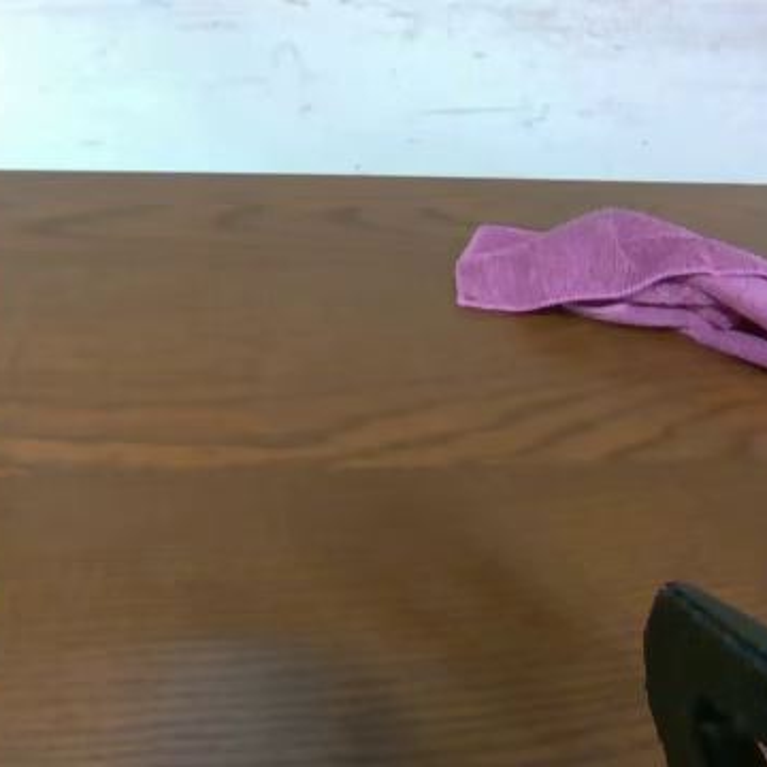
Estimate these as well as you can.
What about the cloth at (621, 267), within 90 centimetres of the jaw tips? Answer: Yes.
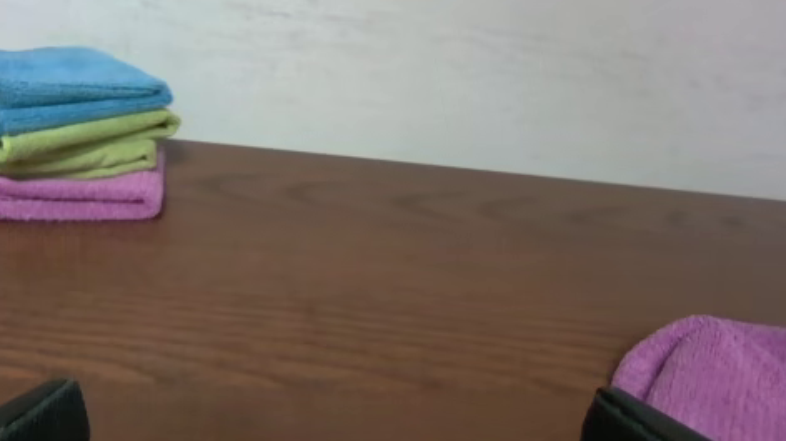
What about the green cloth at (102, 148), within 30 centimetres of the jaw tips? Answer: No.
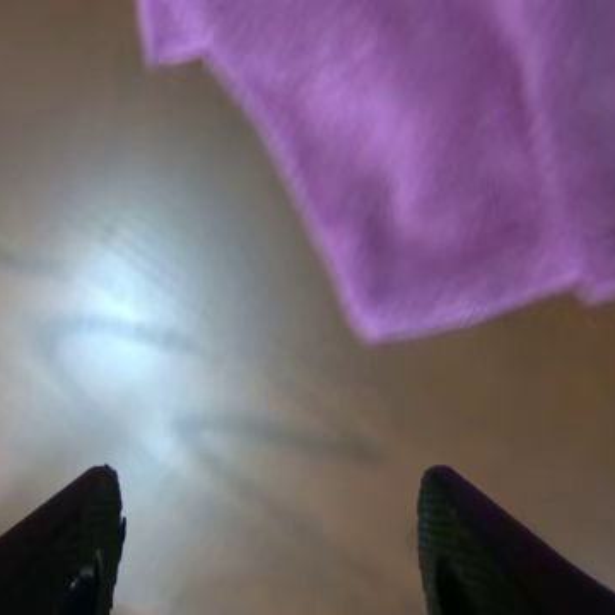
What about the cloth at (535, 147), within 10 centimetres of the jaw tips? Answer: No.
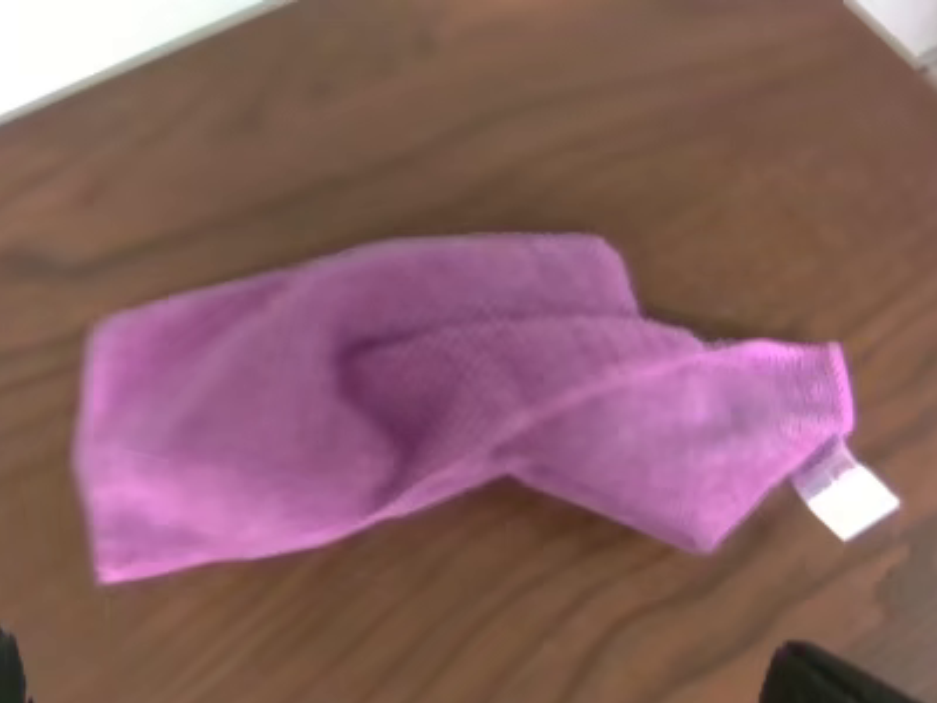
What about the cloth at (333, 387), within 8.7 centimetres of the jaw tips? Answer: No.
